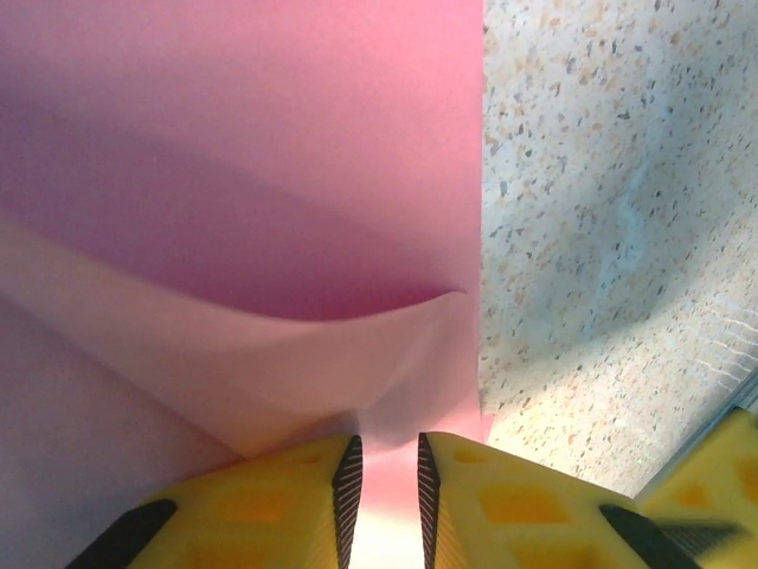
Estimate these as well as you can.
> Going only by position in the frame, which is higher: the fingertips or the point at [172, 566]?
the fingertips
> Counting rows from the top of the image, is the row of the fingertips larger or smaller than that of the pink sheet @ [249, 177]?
larger
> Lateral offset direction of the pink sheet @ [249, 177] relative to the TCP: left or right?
left
